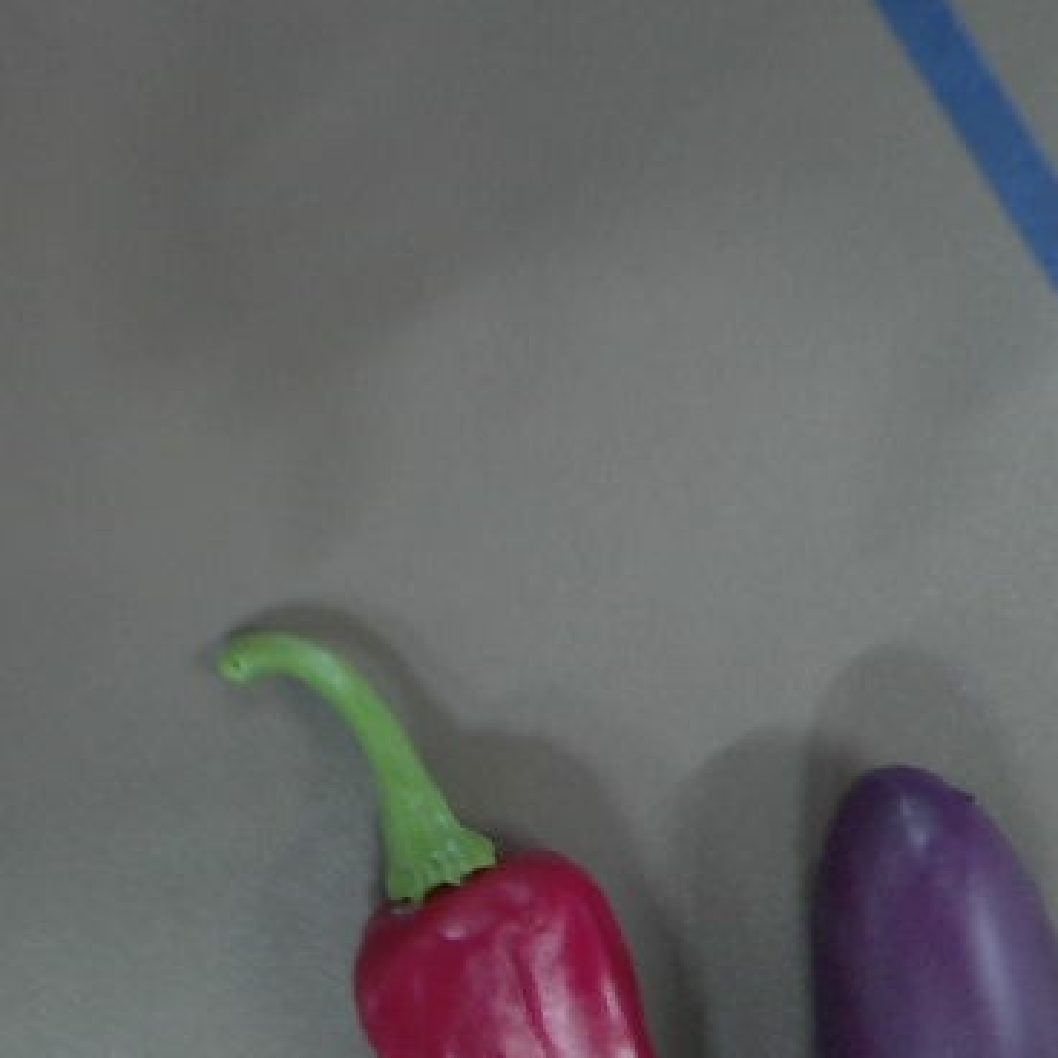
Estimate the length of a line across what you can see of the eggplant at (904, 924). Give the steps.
Physical span ≈ 3.4 cm
Edges: (815, 924), (1050, 924)
Span in the image = 1050 − 815 = 235 px
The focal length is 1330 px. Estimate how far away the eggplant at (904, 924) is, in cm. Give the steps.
Distance = focal length × physical span / span in the image = 1330 × 3.4 / 235 = 19.2 cm
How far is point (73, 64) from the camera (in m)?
0.210
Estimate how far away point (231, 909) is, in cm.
22.3
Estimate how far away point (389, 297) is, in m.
0.214
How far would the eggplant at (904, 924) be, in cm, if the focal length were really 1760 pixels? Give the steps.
Distance = focal length × physical span / span in the image = 1760 × 3.4 / 235 = 25.5 cm
